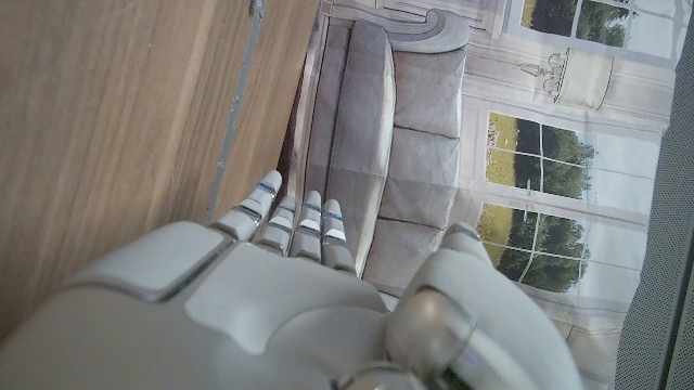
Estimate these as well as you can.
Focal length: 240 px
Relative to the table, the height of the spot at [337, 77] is 74mm.
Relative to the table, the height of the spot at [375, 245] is 248mm.
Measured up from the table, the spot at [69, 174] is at 0mm.
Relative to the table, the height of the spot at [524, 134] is 511mm.
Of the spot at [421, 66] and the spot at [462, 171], the spot at [462, 171] is higher.
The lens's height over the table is 111mm.
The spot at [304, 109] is 25mm above the table.
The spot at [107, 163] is 0mm above the table.
